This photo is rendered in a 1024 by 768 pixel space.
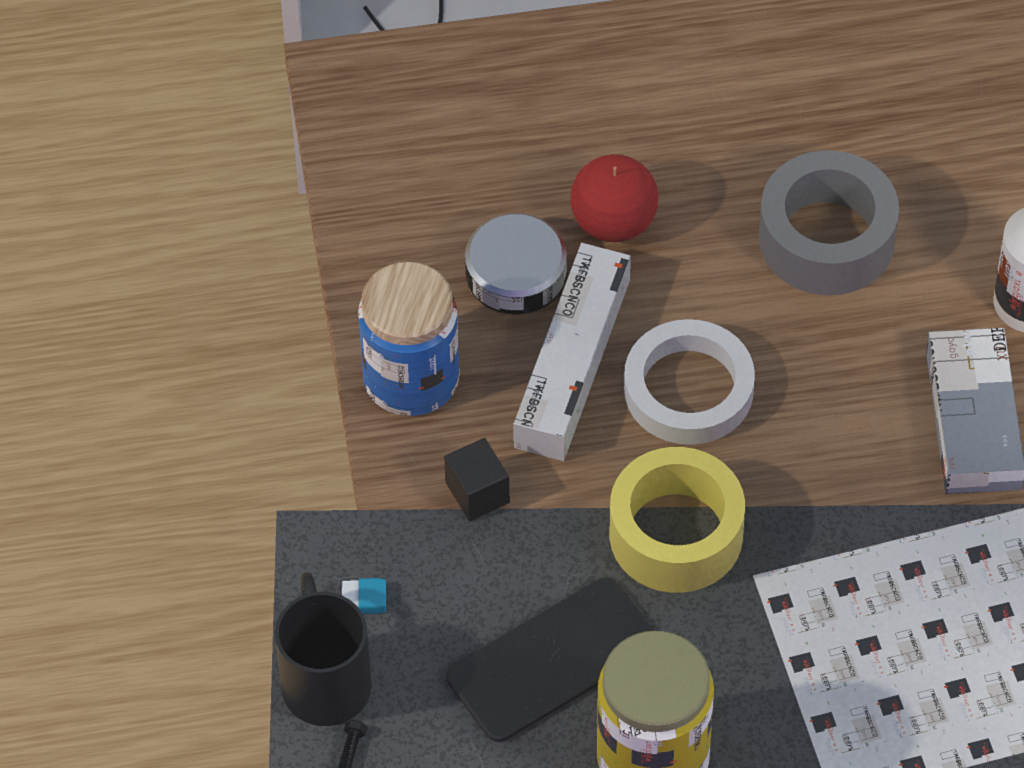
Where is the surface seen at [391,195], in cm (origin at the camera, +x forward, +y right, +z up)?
(353.3, -10.3, 16.1)

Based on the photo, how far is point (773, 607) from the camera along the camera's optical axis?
331.4cm

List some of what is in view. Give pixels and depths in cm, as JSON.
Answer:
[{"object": "box", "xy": [975, 411], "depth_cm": 337.2}]

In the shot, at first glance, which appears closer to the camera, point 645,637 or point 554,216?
point 645,637

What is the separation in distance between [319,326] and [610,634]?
125.5 cm

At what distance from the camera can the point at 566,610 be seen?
3.305 metres

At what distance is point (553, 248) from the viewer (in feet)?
11.350

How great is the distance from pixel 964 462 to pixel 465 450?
1.324ft

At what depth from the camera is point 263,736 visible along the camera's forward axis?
4221 mm

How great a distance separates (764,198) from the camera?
346.9cm

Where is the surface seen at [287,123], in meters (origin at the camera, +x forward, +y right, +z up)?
(4.632, -0.251, 0.292)

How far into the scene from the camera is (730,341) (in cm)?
342.2

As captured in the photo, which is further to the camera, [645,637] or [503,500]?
[503,500]

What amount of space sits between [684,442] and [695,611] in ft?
0.516

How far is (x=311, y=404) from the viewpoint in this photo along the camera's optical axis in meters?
4.434

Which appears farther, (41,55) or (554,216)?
(41,55)

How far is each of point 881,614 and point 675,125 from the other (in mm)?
507

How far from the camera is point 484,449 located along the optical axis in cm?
334.4
